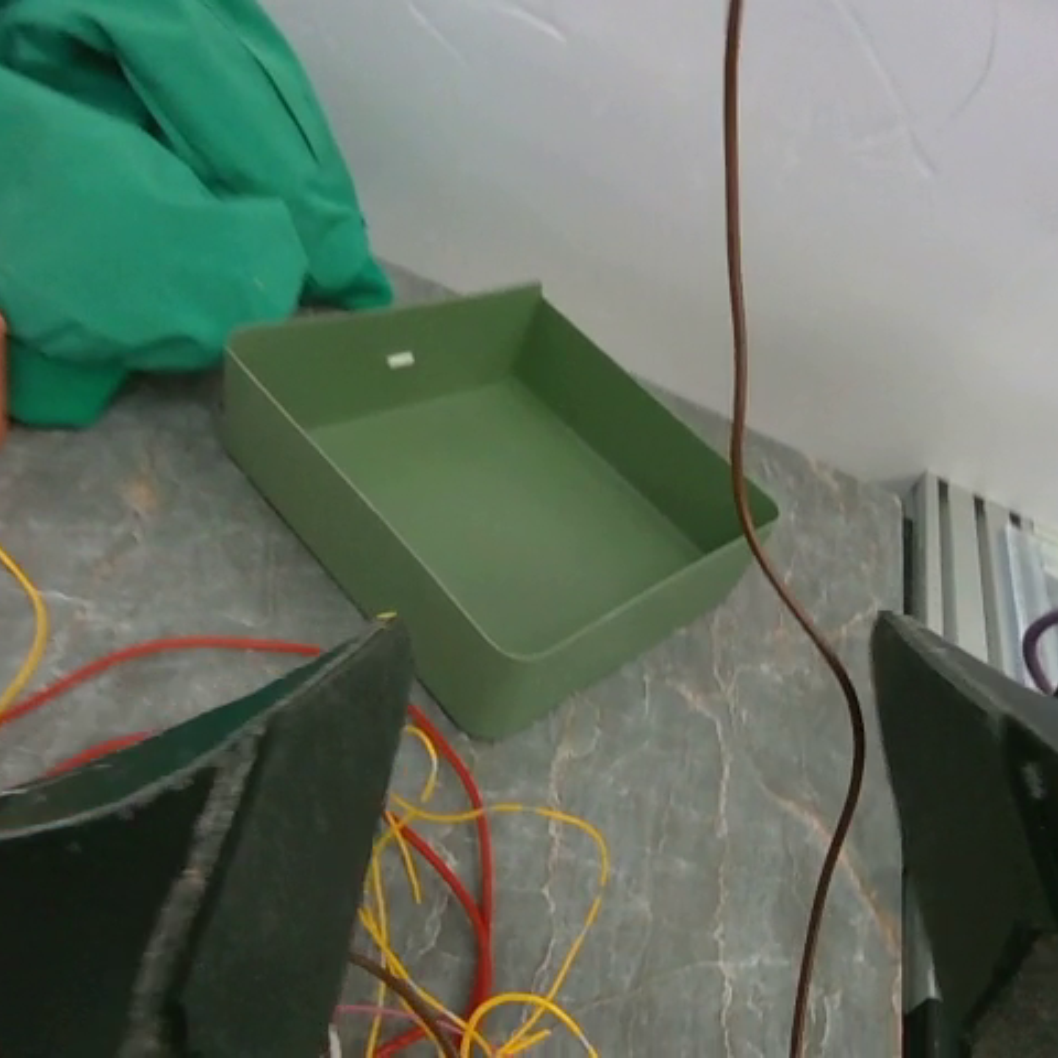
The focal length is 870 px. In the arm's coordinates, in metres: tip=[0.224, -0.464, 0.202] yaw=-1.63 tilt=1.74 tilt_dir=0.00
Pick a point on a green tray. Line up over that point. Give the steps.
Green tray: pixel (492, 486)
Where the gripper would land: (444, 1032)
Error right in the picture ≈ -0.021 m (measured in the arm's xy plane; from this camera angle, the point appears right of the landing spot)
Error up in the picture ≈ 0.257 m
Picture right, in the arm's axes = (cos(yaw), sin(yaw)) = (cos(-1.63), sin(-1.63)) = (-0.059, -0.998)
Picture up, in the arm's axes = (-sin(yaw), cos(yaw)) = (0.998, -0.059)
Move = error right × picture right + error up × picture up = -0.021 × (-0.059, -0.998) + 0.257 × (0.998, -0.059) = (0.258, 0.006) m
Goal = tip + move = (0.224, -0.464) + (0.258, 0.006) = (0.482, -0.458) m
Length of the move = √(0.258² + 0.006²) = 0.258 m
Lined up before the move (within 0.02 m)? 0.258 ≥ 0.02, so no
